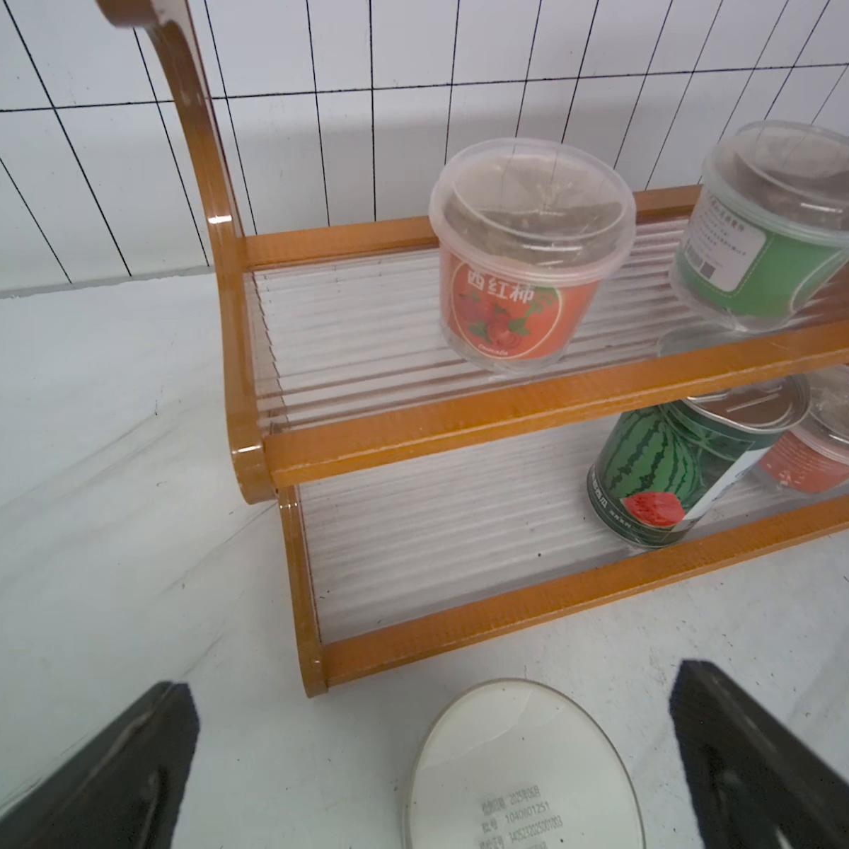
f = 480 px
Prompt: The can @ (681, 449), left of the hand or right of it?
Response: Right.

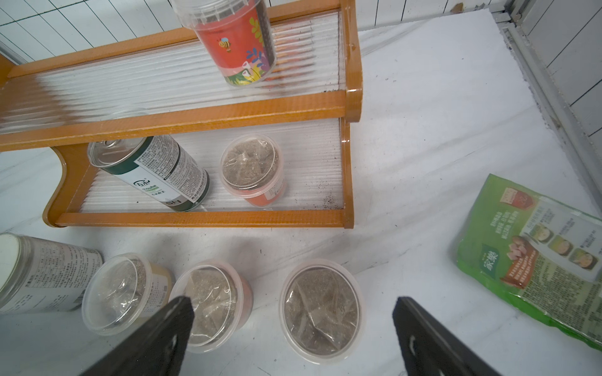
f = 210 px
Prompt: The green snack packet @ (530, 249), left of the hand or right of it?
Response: Right.

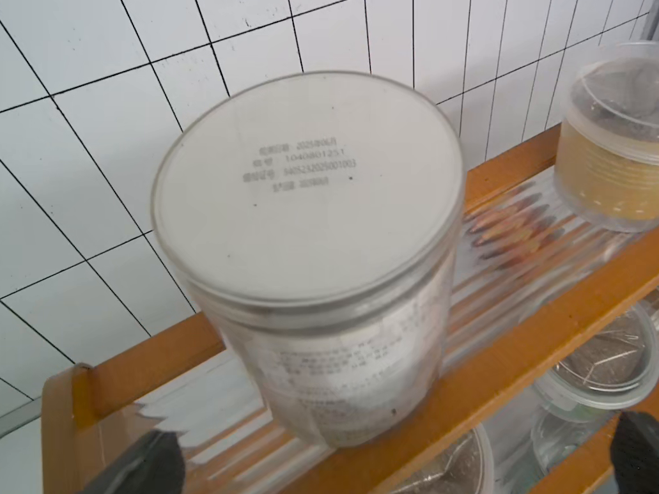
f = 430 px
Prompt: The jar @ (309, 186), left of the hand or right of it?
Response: Left.

